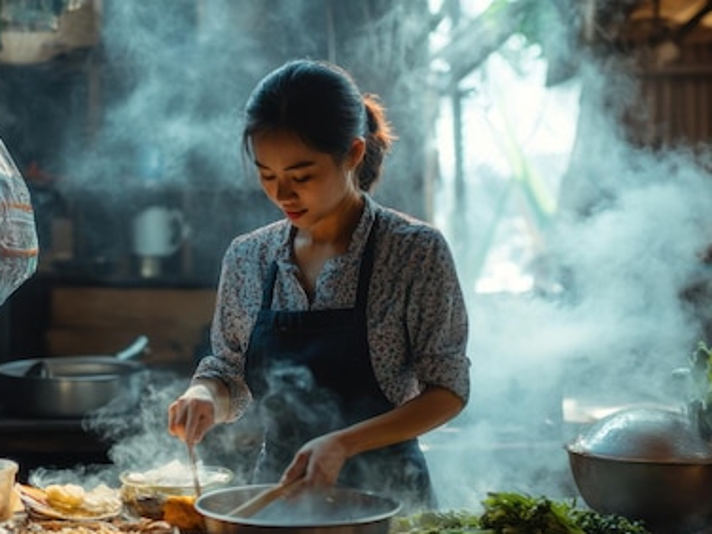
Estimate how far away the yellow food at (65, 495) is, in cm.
288.3
